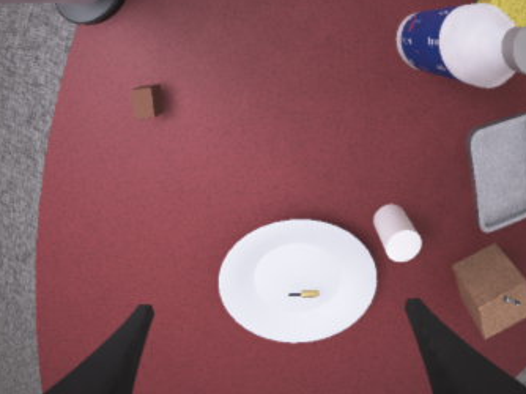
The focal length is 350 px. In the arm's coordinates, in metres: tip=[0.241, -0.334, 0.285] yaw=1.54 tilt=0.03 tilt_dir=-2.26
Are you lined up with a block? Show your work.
Block: pixel (147, 101)
Going straight down, the gripper lands at: (281, 139)
Offset right in the picture ~ -0.134 m
Offset up in the picture ~ 0.053 m
Picture right, in the arm's axes = (cos(yaw), sin(yaw)) = (cos(1.54), sin(1.54)) = (0.031, 1.000)
Picture up, in the arm's axes = (-sin(yaw), cos(yaw)) = (-1.000, 0.031)
Move = offset right * picture right + offset up * picture up = -0.134 * (0.031, 1.000) + 0.053 * (-1.000, 0.031) = (-0.057, -0.132) m
New position = tip + move = (0.241, -0.334) + (-0.057, -0.132) = (0.184, -0.466) m
Distance to move = sqrt((-0.057)**2 + (-0.132)**2) = 0.144 m
Lined up (within 0.02 m)? 0.144 >= 0.02, so no
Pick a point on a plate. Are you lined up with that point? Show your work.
Plate: pixel (295, 270)
Going straight down, the gripper lands at: (281, 139)
Offset right in the picture ~ 0.015 m
Offset up in the picture ~ -0.170 m
Picture right, in the arm's axes = (cos(yaw), sin(yaw)) = (cos(1.54), sin(1.54)) = (0.031, 1.000)
Picture up, in the arm's axes = (-sin(yaw), cos(yaw)) = (-1.000, 0.031)
Move = offset right * picture right + offset up * picture up = 0.015 * (0.031, 1.000) + (-0.170) * (-1.000, 0.031) = (0.170, 0.010) m
New position = tip + move = (0.241, -0.334) + (0.170, 0.010) = (0.411, -0.324) m
Distance to move = sqrt(0.170**2 + 0.010**2) = 0.170 m
Lined up (within 0.02 m)? 0.170 >= 0.02, so no
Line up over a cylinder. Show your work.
Cylinder: pixel (397, 234)
Going straight down, the gripper lands at: (281, 139)
Offset right in the picture ~ 0.121 m
Offset up in the picture ~ -0.082 m
Picture right, in the arm's axes = (cos(yaw), sin(yaw)) = (cos(1.54), sin(1.54)) = (0.031, 1.000)
Picture up, in the arm's axes = (-sin(yaw), cos(yaw)) = (-1.000, 0.031)
Move = offset right * picture right + offset up * picture up = 0.121 * (0.031, 1.000) + (-0.082) * (-1.000, 0.031) = (0.086, 0.118) m
New position = tip + move = (0.241, -0.334) + (0.086, 0.118) = (0.327, -0.216) m
Distance to move = sqrt(0.086**2 + 0.118**2) = 0.146 m
Lined up before moving (within 0.02 m)? 0.146 >= 0.02, so no
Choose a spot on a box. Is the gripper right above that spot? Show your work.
Box: pixel (492, 289)
Going straight down, the gripper lands at: (281, 139)
Offset right in the picture ~ 0.261 m
Offset up in the picture ~ -0.159 m
Picture right, in the arm's axes = (cos(yaw), sin(yaw)) = (cos(1.54), sin(1.54)) = (0.031, 1.000)
Picture up, in the arm's axes = (-sin(yaw), cos(yaw)) = (-1.000, 0.031)
Move = offset right * picture right + offset up * picture up = 0.261 * (0.031, 1.000) + (-0.159) * (-1.000, 0.031) = (0.167, 0.256) m
New position = tip + move = (0.241, -0.334) + (0.167, 0.256) = (0.408, -0.078) m
Distance to move = sqrt(0.167**2 + 0.256**2) = 0.306 m
Lined up (within 0.02 m)? 0.306 >= 0.02, so no
